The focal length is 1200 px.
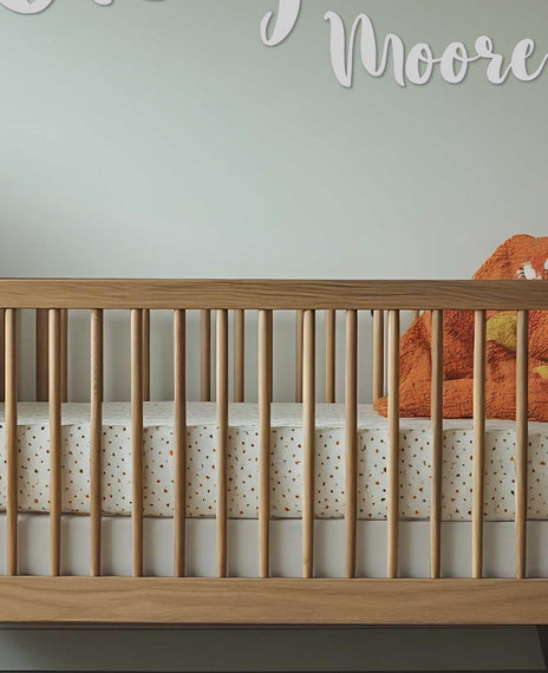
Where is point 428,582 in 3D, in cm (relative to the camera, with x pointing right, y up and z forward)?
(24, -38, 191)

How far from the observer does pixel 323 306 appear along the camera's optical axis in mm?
1849

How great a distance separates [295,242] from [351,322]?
19.6 inches

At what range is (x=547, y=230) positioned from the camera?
7.79 ft

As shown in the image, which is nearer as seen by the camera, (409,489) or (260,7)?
(409,489)

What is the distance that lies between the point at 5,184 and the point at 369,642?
1.15 m

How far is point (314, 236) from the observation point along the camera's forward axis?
7.78ft

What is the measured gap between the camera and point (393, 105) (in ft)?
7.72

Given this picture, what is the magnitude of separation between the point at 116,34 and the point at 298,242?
1.79 feet

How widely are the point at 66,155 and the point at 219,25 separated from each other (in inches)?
15.5

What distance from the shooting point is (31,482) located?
75.1 inches

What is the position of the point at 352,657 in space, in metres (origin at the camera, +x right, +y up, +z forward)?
(0.15, -0.62, 2.39)

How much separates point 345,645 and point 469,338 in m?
0.66

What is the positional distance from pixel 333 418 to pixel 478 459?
28 cm

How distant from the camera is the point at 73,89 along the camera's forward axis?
233cm

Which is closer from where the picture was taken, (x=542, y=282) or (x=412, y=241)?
(x=542, y=282)

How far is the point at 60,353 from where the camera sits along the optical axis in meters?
1.86

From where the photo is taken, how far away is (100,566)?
1.91 meters

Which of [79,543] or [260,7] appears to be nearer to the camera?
[79,543]

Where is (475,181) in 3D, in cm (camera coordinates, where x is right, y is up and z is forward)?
(40, 31, 237)

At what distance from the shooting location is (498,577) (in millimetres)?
1928
